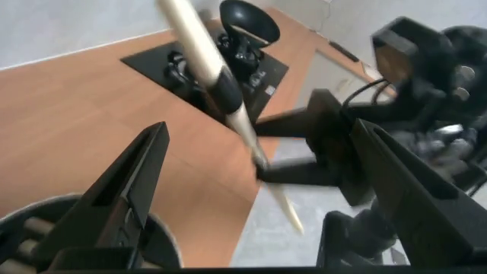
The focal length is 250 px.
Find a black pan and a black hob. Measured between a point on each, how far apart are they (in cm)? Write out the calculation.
Black pan: at (242, 16), depth ≈ 97.6 cm
Black hob: at (160, 63), depth ≈ 75.5 cm
Gap across the image ≈ 35.6 cm
Depth gap = 97.6 - 75.5 = 22.1 cm
Distance = sqrt(gap across the image^2 + depth gap^2) = sqrt(35.6^2 + 22.1^2) = 41.9 cm
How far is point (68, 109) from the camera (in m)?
0.477
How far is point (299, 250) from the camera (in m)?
1.437
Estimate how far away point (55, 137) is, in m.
0.423
